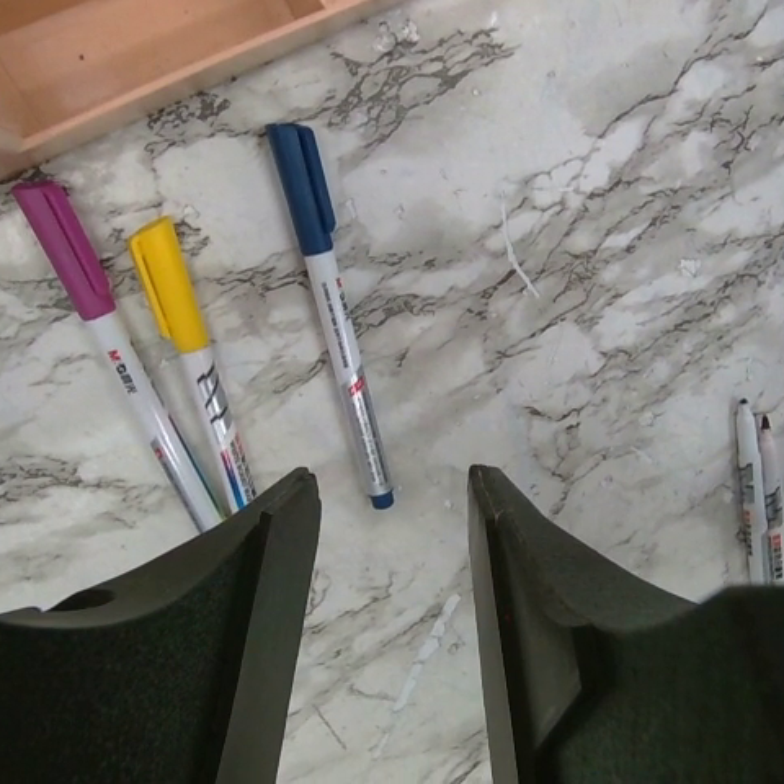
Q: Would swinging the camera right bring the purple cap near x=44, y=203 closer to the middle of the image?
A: no
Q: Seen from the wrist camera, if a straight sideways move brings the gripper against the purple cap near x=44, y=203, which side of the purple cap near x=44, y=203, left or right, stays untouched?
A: left
